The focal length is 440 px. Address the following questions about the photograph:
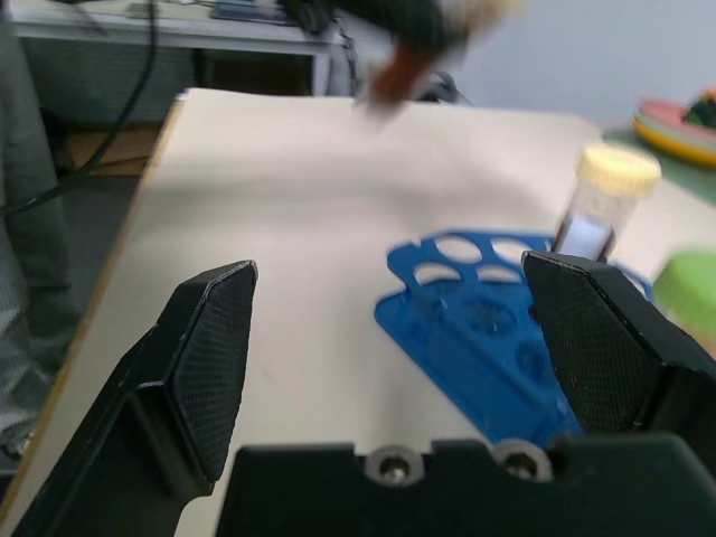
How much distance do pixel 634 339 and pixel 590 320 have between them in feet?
0.037

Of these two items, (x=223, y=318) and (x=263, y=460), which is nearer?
(x=263, y=460)

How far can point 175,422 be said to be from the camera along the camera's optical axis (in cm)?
6.3

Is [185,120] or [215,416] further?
[185,120]

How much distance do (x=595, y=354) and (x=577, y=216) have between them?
6.21 inches

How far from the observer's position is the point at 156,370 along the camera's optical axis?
6.2 cm

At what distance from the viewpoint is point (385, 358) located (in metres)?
0.239

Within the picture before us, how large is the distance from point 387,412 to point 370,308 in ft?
0.238

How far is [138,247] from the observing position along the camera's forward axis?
0.299 metres

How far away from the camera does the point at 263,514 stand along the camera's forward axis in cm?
4.7

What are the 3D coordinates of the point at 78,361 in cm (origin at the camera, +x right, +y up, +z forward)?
(-13.8, -4.7, 22.0)

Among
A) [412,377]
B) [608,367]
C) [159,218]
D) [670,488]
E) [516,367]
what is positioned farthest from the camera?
[159,218]

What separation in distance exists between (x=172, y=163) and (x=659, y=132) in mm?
578

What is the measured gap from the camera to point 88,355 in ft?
0.732

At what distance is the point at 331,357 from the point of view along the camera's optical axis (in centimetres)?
23.6

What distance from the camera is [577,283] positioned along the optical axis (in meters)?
0.080

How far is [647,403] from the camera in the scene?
0.063 metres

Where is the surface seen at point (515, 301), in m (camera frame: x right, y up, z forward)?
(0.080, -0.017, 0.217)

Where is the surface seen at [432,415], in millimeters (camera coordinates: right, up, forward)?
(38, -71, 212)

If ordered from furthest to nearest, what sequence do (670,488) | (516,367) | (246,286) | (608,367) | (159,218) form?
1. (159,218)
2. (516,367)
3. (246,286)
4. (608,367)
5. (670,488)

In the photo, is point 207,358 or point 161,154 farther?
point 161,154
